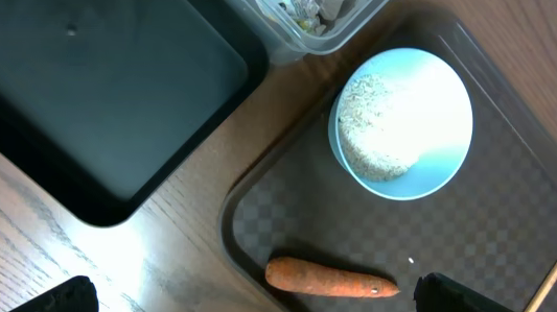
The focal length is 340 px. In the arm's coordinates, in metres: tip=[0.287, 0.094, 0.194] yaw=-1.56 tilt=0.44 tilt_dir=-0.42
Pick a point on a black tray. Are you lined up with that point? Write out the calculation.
Black tray: pixel (485, 232)
Going straight down, the gripper lands at: (208, 198)
Offset right in the image ≈ 0.279 m
Offset up in the image ≈ -0.037 m
Image right, in the arm's axes = (cos(yaw), sin(yaw)) = (cos(-1.56), sin(-1.56)) = (0.011, -1.000)
Image up, in the arm's axes = (-sin(yaw), cos(yaw)) = (1.000, 0.011)
Move = offset right × image right + offset up × image up = 0.279 × (0.011, -1.000) + (-0.037) × (1.000, 0.011) = (-0.034, -0.279) m
New position = tip + move = (0.287, 0.094) + (-0.034, -0.279) = (0.253, -0.185) m
Distance to move = √((-0.034)² + (-0.279)²) = 0.281 m
Lined up (within 0.02 m)? 0.281 ≥ 0.02, so no
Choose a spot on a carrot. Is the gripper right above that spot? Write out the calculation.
Carrot: pixel (299, 277)
Going straight down, the gripper lands at: (208, 198)
Offset right in the image ≈ 0.074 m
Offset up in the image ≈ -0.063 m
Image right, in the arm's axes = (cos(yaw), sin(yaw)) = (cos(-1.56), sin(-1.56)) = (0.011, -1.000)
Image up, in the arm's axes = (-sin(yaw), cos(yaw)) = (1.000, 0.011)
Move = offset right × image right + offset up × image up = 0.074 × (0.011, -1.000) + (-0.063) × (1.000, 0.011) = (-0.062, -0.075) m
New position = tip + move = (0.287, 0.094) + (-0.062, -0.075) = (0.225, 0.019) m
Distance to move = √((-0.062)² + (-0.075)²) = 0.097 m
Lined up (within 0.02 m)? 0.097 ≥ 0.02, so no
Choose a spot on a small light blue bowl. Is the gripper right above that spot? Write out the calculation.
Small light blue bowl: pixel (399, 64)
Going straight down, the gripper lands at: (208, 198)
Offset right in the image ≈ 0.155 m
Offset up in the image ≈ 0.115 m
Image right, in the arm's axes = (cos(yaw), sin(yaw)) = (cos(-1.56), sin(-1.56)) = (0.011, -1.000)
Image up, in the arm's axes = (-sin(yaw), cos(yaw)) = (1.000, 0.011)
Move = offset right × image right + offset up × image up = 0.155 × (0.011, -1.000) + 0.115 × (1.000, 0.011) = (0.117, -0.154) m
New position = tip + move = (0.287, 0.094) + (0.117, -0.154) = (0.404, -0.060) m
Distance to move = √(0.117² + (-0.154)²) = 0.193 m
Lined up (within 0.02 m)? 0.193 ≥ 0.02, so no
